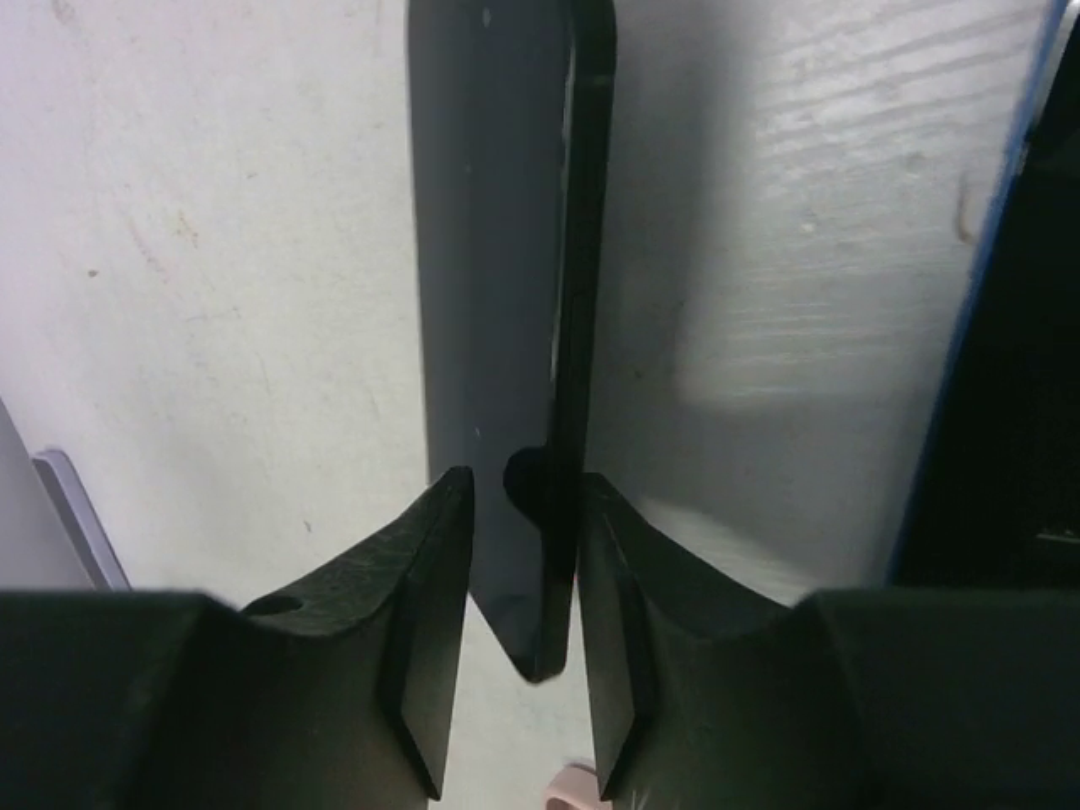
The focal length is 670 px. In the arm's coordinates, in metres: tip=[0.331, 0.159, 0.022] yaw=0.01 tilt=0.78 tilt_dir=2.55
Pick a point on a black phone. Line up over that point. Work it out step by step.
Black phone: at (512, 76)
Where the gripper would land: (523, 486)
Error right in the picture ≈ -0.004 m
Error up in the picture ≈ 0.082 m
Picture right, in the arm's axes = (cos(yaw), sin(yaw)) = (cos(0.01), sin(0.01)) = (1.000, 0.010)
Picture up, in the arm's axes = (-sin(yaw), cos(yaw)) = (-0.010, 1.000)
Move = error right × picture right + error up × picture up = -0.004 × (1.000, 0.010) + 0.082 × (-0.010, 1.000) = (-0.005, 0.082) m
Target = tip + move = (0.331, 0.159) + (-0.005, 0.082) = (0.326, 0.241) m
Length of the move = √((-0.005)² + 0.082²) = 0.082 m
Already lined up (within 0.02 m)? 0.082 ≥ 0.02, so no
